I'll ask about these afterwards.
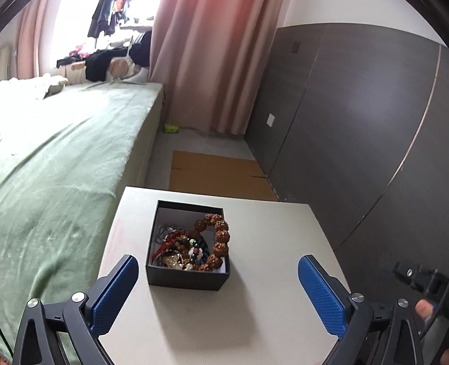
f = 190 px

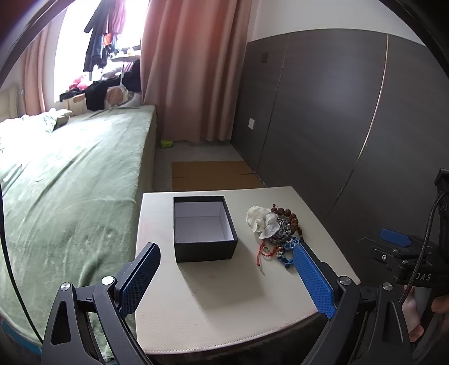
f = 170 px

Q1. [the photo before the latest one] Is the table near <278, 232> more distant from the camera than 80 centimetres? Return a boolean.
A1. false

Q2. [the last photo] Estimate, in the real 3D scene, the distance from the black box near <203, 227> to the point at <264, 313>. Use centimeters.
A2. 20.6

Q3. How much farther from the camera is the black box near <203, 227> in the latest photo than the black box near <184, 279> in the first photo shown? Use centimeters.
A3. 14.2

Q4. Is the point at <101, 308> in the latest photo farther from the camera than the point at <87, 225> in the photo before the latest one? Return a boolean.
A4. false

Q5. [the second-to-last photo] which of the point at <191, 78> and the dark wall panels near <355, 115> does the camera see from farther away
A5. point at <191, 78>

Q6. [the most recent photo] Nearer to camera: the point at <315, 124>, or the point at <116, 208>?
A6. point at <116, 208>

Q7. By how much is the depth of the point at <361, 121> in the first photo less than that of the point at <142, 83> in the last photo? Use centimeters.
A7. 53.8

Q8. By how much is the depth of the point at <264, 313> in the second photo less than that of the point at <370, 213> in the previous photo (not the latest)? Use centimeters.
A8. 32.7

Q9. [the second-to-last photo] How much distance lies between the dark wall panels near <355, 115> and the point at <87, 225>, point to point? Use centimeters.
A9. 94.6

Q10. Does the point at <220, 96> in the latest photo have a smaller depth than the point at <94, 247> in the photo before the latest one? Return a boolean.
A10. false

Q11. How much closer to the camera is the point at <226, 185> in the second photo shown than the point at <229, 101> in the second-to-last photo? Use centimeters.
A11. 27.5

